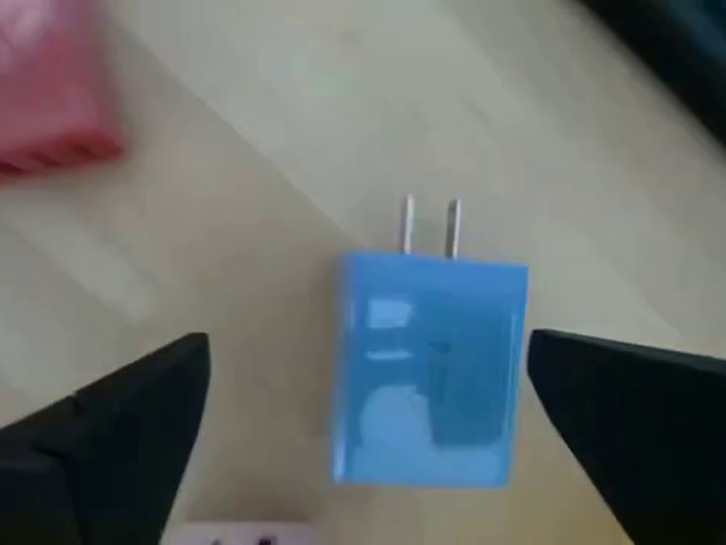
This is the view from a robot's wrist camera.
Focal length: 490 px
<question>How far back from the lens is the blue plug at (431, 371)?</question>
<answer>Somewhere near 0.116 metres.</answer>
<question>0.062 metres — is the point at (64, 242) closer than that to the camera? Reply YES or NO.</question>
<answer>NO</answer>
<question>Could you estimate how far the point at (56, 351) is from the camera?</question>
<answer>It's 0.128 metres away.</answer>
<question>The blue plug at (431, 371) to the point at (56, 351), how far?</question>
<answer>It's about 0.100 metres.</answer>
